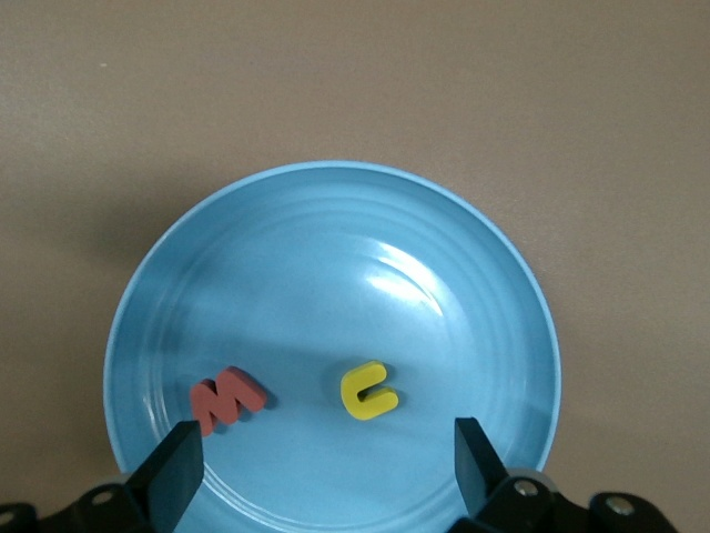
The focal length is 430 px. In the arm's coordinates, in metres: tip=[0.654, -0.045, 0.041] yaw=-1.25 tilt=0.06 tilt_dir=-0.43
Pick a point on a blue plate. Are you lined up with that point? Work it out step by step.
Blue plate: at (466, 278)
Going straight down, the gripper lands at: (330, 387)
Offset right in the image ≈ 0.064 m
Offset up in the image ≈ 0.051 m
Image right, in the arm's axes = (cos(yaw), sin(yaw)) = (cos(-1.25), sin(-1.25)) = (0.315, -0.949)
Image up, in the arm's axes = (-sin(yaw), cos(yaw)) = (0.949, 0.315)
Move = offset right × image right + offset up × image up = 0.064 × (0.315, -0.949) + 0.051 × (0.949, 0.315) = (0.069, -0.045) m
Target = tip + move = (0.654, -0.045) + (0.069, -0.045) = (0.723, -0.090) m
Length of the move = √(0.069² + (-0.045)²) = 0.082 m
Lined up (within 0.02 m)? 0.082 ≥ 0.02, so no
